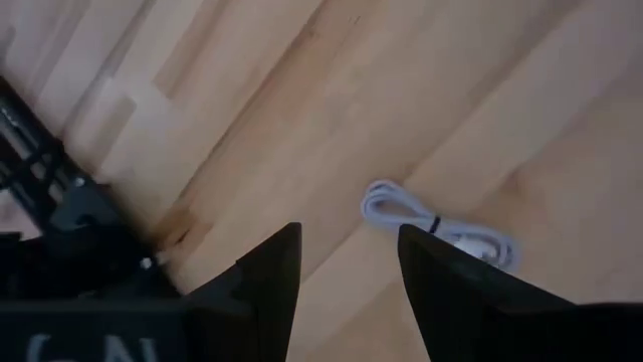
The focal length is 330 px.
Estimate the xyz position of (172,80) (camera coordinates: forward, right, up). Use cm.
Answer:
(28.5, -13.4, 9.1)

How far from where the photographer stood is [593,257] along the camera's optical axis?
7.83 inches

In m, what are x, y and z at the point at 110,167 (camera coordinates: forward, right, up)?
(0.321, -0.213, 0.017)

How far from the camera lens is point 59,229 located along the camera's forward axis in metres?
0.324

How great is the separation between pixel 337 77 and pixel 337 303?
0.570 feet

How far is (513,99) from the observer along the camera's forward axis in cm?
20.3

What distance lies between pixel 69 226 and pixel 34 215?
6.1 cm

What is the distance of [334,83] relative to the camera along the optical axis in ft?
0.786

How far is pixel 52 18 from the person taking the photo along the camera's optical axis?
0.324 metres

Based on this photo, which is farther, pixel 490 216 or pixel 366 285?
pixel 366 285

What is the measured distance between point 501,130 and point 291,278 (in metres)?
0.180

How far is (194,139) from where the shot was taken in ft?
0.935

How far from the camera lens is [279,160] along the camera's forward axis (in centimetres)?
26.1

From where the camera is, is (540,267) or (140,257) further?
(140,257)

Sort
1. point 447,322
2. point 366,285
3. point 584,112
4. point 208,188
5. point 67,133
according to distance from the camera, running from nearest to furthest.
point 447,322, point 584,112, point 366,285, point 208,188, point 67,133

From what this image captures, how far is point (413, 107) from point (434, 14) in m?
0.061

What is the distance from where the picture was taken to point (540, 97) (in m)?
0.198
